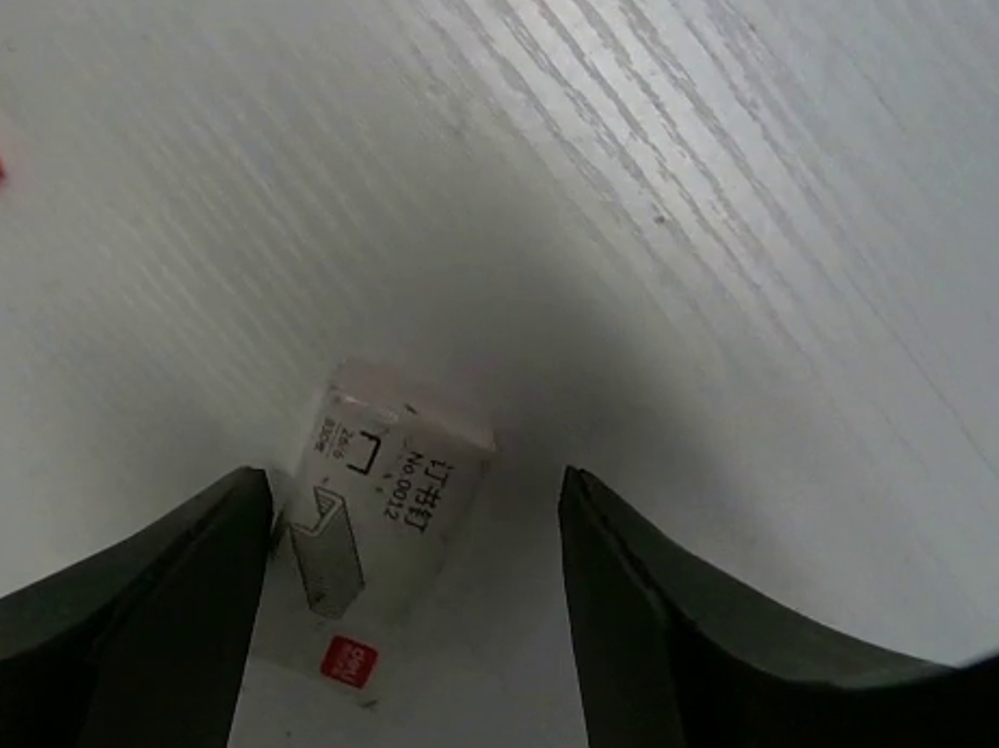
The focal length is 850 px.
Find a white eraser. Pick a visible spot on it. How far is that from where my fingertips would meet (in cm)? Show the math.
Where the fingertips would meet: pixel (414, 490), depth ~ 14.9 cm
White eraser: pixel (394, 459), depth ~ 14.0 cm
Forward = object depth - fingertip depth = 14.0 - 14.9 = -0.9 cm
Right of the fingertips ~ -0.3 cm
Down from the fingertips ~ -0.6 cm
Distance = sqrt(forward**2 + right**2 + down**2) = sqrt((-0.9)**2 + (-0.3)**2 + (-0.6)**2) = 1.1 cm
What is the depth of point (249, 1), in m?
0.140
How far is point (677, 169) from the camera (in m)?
0.140
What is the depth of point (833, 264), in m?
0.141
